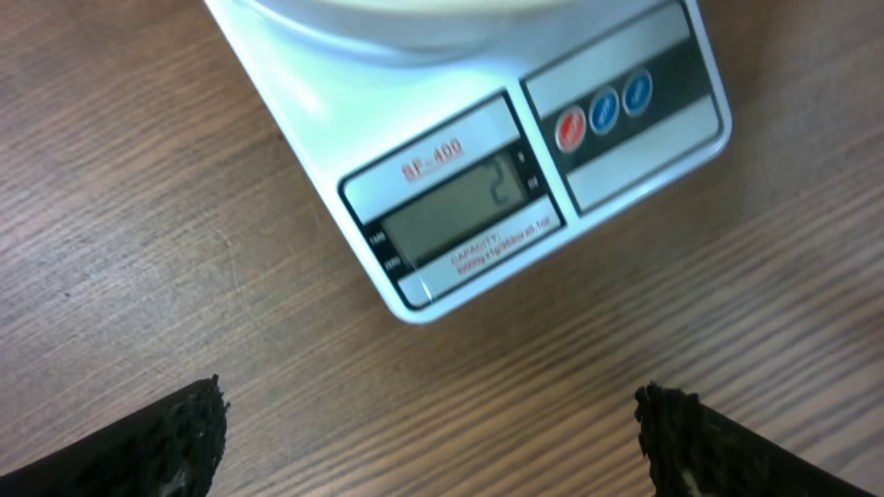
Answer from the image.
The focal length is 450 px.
Does reaching the scale at pixel column 470, row 193 mean moving the hand left or right?
Right.
Given the gripper's current pointing direction, how far ahead of the fingertips is the scale at pixel column 470, row 193 (meters)?
0.082m.
Determine, in the wrist camera frame, whether the TCP must shift up or down to point straight at the scale at pixel column 470, row 193.
Up.
